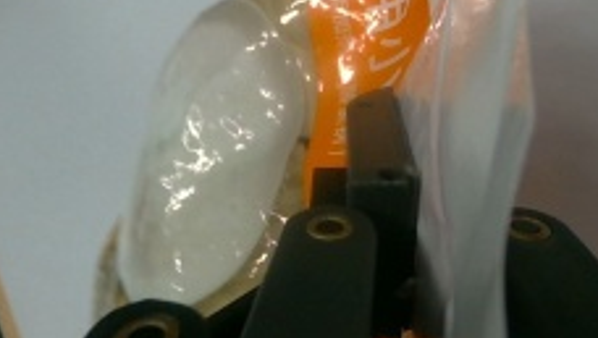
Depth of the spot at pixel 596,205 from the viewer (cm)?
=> I'd say 14 centimetres.
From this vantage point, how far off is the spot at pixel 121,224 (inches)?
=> Somewhere near 8 inches.
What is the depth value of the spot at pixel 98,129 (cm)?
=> Maybe 25 centimetres.
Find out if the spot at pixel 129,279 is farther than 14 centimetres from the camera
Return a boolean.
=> true
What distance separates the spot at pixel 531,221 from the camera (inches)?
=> Roughly 3 inches from the viewpoint.
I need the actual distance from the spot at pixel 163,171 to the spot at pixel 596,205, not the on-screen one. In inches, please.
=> About 6 inches, straight-line.
